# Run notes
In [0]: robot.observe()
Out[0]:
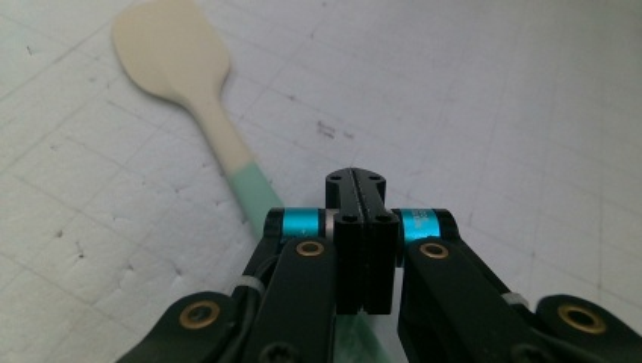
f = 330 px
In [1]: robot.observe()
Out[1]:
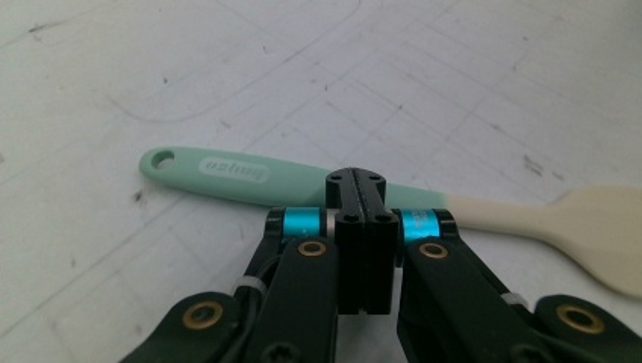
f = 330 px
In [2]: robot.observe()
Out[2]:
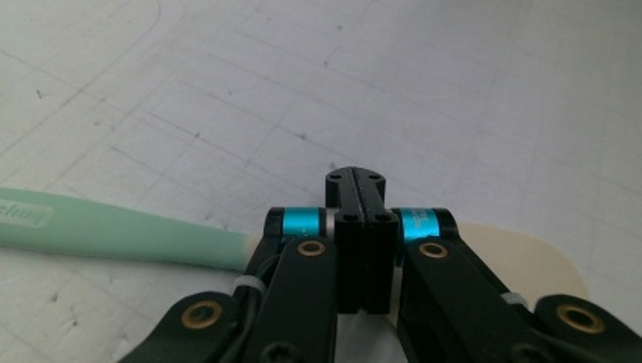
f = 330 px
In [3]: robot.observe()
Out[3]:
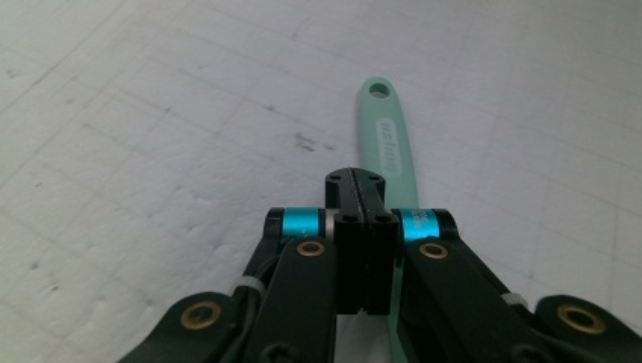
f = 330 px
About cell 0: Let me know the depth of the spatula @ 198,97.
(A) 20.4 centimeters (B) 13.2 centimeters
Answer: B
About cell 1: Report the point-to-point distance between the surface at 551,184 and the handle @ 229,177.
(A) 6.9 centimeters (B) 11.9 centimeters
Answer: B
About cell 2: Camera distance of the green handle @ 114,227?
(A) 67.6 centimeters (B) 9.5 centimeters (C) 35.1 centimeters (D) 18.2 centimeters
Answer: B
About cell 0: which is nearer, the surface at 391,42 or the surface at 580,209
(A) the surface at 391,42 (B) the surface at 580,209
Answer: B
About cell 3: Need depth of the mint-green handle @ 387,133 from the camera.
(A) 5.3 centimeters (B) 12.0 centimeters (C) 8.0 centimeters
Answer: B
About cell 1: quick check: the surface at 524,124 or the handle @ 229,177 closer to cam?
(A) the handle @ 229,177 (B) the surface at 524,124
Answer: A
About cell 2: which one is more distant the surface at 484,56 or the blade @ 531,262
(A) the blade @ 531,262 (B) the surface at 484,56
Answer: B
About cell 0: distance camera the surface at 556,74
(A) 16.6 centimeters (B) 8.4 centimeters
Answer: A
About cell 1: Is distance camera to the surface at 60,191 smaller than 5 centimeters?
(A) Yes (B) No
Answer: B
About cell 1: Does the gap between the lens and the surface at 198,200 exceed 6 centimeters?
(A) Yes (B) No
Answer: A
